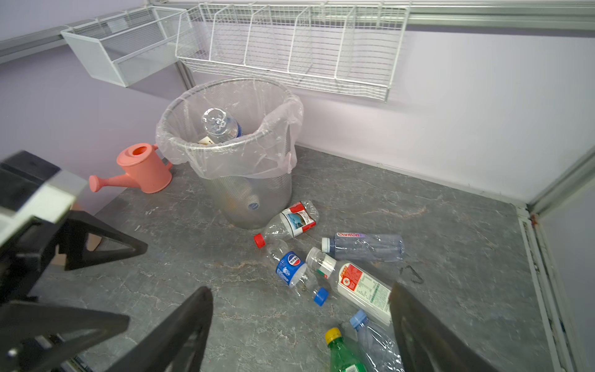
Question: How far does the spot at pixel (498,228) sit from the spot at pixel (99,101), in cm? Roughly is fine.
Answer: Roughly 114 cm

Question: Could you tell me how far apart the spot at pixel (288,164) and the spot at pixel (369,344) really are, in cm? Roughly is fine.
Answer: Roughly 35 cm

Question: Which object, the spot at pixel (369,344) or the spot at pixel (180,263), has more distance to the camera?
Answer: The spot at pixel (180,263)

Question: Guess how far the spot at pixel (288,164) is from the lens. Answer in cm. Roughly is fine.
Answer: Roughly 46 cm

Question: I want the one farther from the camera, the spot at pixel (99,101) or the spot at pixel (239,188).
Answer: The spot at pixel (99,101)

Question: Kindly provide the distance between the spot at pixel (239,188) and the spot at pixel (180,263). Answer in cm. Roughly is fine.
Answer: Roughly 26 cm

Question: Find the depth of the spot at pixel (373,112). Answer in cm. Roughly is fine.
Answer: Roughly 61 cm

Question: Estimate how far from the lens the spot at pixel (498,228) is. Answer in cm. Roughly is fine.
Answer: Roughly 53 cm

